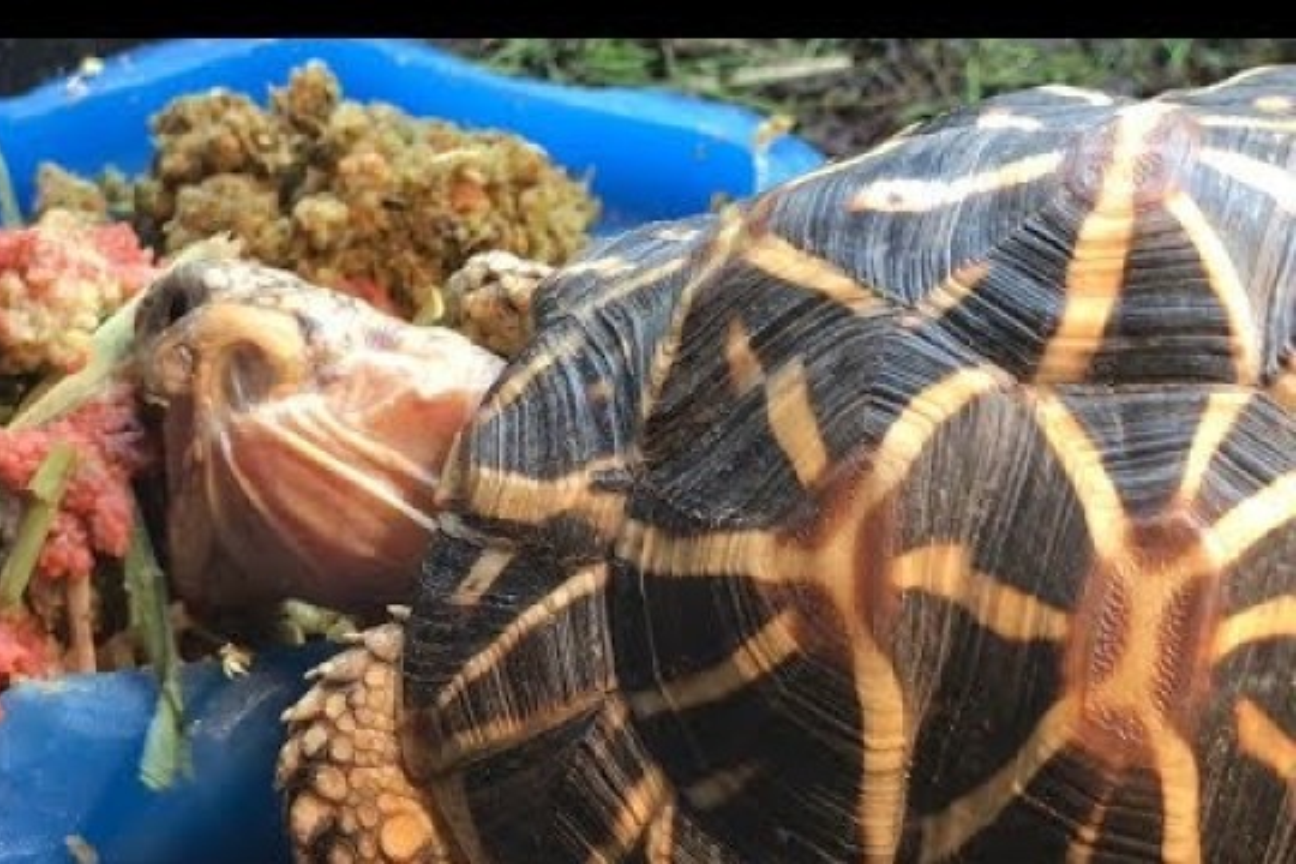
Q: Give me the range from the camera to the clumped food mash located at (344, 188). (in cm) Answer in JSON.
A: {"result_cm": 30.4}
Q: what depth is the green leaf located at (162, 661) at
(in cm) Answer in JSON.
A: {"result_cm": 27.2}
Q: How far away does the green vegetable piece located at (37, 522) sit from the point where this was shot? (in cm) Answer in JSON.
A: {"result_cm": 27.2}
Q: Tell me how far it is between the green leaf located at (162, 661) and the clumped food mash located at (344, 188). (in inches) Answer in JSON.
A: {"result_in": 2.3}
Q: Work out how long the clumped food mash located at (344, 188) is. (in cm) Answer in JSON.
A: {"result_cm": 5.6}
